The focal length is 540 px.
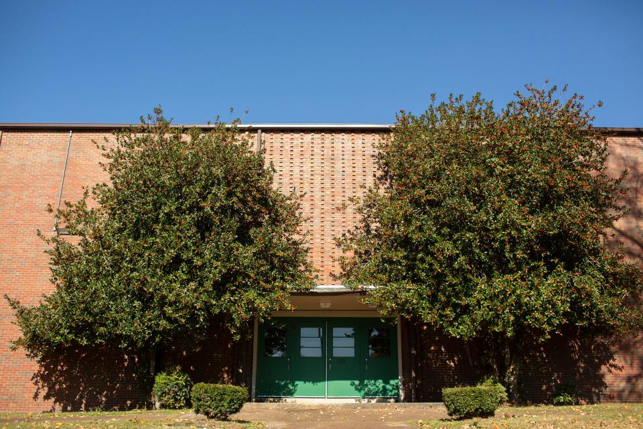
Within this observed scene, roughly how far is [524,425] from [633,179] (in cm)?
1030

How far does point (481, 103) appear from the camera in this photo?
15.5m

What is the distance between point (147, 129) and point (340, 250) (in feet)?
21.7

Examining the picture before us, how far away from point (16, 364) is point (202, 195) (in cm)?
752

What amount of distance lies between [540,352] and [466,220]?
5.55m

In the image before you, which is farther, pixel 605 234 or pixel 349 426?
pixel 605 234

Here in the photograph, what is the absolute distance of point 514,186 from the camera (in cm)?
1338

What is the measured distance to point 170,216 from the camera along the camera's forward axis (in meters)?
13.5

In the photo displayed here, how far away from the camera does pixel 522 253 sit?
12.6m

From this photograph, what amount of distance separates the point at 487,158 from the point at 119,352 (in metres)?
11.5

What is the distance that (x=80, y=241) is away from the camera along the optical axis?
14.7 m

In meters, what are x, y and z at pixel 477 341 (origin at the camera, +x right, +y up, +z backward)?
(4.39, -3.56, -15.16)

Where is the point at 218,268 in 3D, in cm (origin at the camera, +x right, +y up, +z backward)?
(-248, -129, -1294)

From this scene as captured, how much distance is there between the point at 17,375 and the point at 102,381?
2404 mm

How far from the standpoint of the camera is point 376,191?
15.9 m

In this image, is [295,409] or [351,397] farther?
[351,397]

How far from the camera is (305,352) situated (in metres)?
16.6

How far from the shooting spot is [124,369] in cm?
1542

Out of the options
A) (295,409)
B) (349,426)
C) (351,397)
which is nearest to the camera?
(349,426)

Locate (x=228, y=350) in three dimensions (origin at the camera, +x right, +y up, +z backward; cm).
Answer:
(-269, -396, -1569)

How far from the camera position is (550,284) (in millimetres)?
12523

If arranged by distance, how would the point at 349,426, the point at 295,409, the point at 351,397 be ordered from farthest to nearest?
the point at 351,397
the point at 295,409
the point at 349,426
